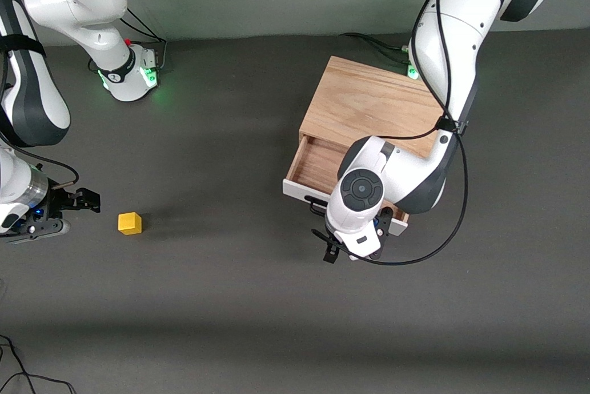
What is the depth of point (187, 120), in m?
1.23
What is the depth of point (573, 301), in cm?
97.8
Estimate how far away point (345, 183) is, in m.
0.60
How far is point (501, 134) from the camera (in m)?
1.17
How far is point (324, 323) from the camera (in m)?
0.99
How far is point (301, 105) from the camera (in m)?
1.22
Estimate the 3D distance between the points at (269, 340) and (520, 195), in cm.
83.7
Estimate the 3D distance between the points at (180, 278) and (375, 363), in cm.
56.9
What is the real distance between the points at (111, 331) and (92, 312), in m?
0.08
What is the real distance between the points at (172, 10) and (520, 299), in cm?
137.1
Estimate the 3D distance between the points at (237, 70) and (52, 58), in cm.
68.3
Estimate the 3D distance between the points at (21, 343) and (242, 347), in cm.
59.5
